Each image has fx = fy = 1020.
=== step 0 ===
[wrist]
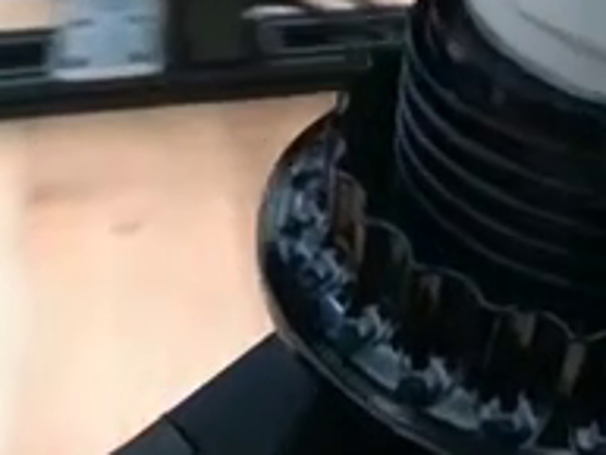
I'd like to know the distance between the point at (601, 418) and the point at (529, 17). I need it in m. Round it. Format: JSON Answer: {"estimate_m": 0.03}
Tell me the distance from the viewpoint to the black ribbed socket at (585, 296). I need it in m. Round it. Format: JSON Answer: {"estimate_m": 0.07}
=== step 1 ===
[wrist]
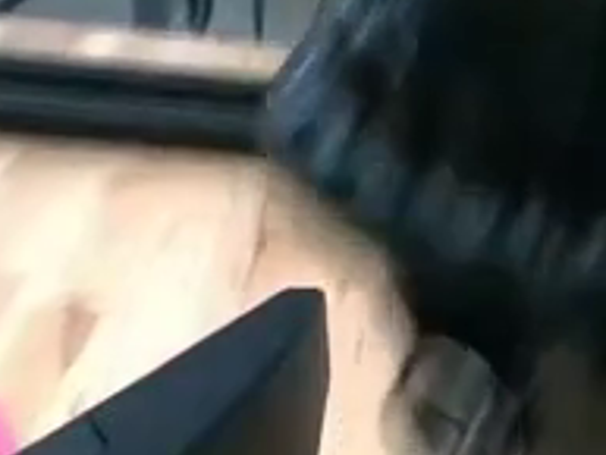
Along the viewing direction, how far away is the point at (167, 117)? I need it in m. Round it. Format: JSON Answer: {"estimate_m": 0.54}
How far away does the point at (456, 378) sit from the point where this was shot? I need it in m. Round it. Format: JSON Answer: {"estimate_m": 0.10}
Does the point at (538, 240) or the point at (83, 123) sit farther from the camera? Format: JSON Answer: {"estimate": "point at (83, 123)"}
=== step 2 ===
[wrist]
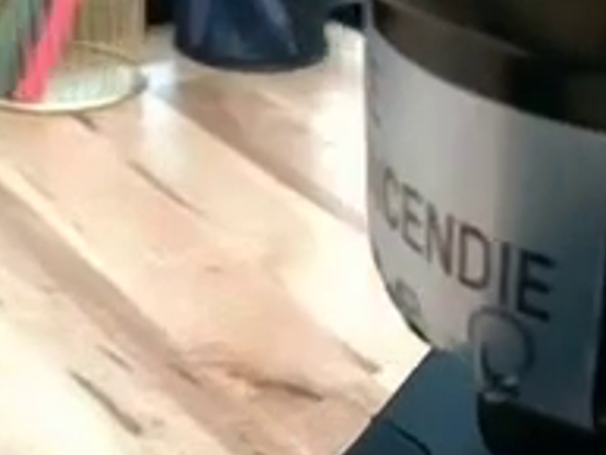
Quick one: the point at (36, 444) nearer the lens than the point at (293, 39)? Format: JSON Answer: {"estimate": true}
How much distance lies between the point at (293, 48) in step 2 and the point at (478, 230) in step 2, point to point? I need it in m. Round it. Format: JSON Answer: {"estimate_m": 0.40}
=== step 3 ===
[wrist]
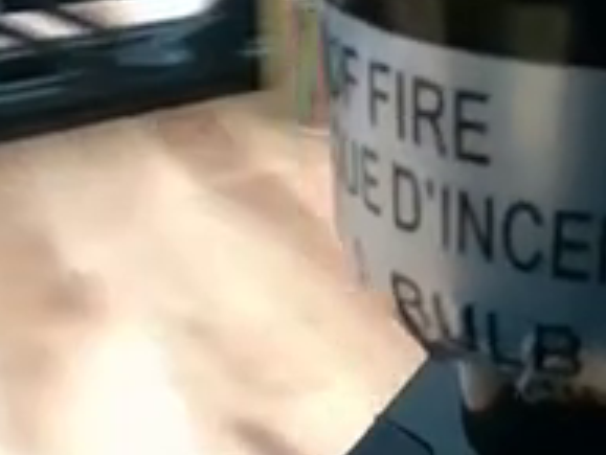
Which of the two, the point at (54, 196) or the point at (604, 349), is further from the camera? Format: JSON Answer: {"estimate": "point at (54, 196)"}
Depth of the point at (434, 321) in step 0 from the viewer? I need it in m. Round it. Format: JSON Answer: {"estimate_m": 0.07}
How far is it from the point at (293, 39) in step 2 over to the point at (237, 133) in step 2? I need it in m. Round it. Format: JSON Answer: {"estimate_m": 0.08}
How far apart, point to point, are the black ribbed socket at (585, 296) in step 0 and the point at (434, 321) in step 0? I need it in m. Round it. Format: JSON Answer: {"estimate_m": 0.01}
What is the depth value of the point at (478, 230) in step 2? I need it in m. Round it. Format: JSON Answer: {"estimate_m": 0.06}
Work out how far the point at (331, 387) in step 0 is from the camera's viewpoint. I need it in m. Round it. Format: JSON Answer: {"estimate_m": 0.07}
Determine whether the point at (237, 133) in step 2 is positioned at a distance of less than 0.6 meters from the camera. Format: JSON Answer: {"estimate": true}
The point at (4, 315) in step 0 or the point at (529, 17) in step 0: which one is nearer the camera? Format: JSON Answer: {"estimate": "point at (529, 17) in step 0"}
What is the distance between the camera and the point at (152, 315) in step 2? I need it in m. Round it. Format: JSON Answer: {"estimate_m": 0.30}
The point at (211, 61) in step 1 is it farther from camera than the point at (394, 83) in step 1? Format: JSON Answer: {"estimate": true}
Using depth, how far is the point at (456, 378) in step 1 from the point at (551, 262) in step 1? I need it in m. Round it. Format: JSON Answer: {"estimate_m": 0.02}
